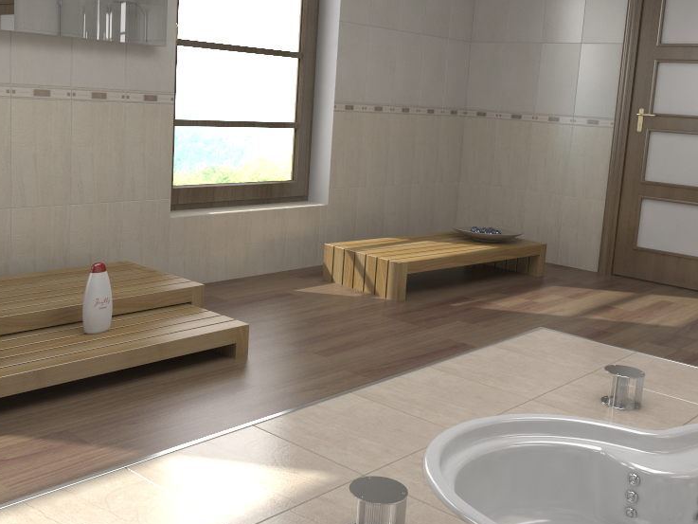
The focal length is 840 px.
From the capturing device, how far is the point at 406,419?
9.81 ft

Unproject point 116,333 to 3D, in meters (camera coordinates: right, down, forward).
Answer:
(-0.91, 0.28, 3.29)

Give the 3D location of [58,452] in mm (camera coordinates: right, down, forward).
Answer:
(-875, 572, 2539)

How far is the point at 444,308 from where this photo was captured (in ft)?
15.1

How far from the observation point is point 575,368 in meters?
3.71

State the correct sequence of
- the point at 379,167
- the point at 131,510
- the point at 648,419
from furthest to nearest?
1. the point at 379,167
2. the point at 648,419
3. the point at 131,510

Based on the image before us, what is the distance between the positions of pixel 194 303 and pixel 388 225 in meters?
2.45

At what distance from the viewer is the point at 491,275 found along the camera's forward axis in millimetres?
5581

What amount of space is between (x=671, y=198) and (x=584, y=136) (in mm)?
731

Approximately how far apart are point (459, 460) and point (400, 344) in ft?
3.70

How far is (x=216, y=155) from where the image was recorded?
195 inches

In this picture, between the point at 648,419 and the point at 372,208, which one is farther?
the point at 372,208

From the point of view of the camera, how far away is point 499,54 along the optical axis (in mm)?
6233

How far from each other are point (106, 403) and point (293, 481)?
2.80 feet

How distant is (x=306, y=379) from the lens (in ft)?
10.9

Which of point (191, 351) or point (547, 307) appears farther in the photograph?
point (547, 307)

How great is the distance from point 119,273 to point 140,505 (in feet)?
6.12

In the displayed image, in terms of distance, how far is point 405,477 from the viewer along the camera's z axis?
2.54m

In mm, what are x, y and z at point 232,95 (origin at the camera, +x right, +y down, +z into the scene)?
(-694, -993, 4956)

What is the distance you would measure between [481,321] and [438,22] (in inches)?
103

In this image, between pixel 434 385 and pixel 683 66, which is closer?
pixel 434 385

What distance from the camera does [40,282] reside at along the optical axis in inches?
144

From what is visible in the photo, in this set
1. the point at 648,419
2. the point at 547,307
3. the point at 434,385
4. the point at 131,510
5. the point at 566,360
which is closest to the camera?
the point at 131,510
